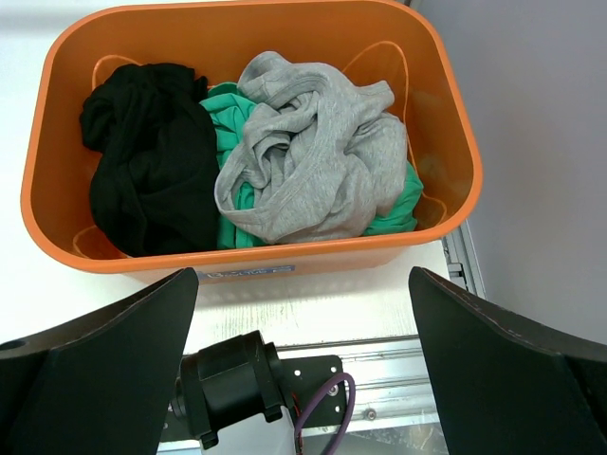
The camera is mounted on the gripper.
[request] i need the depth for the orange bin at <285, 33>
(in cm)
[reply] It's about 41.1 cm away.
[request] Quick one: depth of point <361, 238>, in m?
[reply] 0.292 m or so.
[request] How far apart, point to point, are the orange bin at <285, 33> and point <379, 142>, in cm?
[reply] Around 17.5 cm.
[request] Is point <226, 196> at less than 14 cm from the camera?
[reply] no
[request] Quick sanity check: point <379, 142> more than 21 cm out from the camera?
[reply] yes
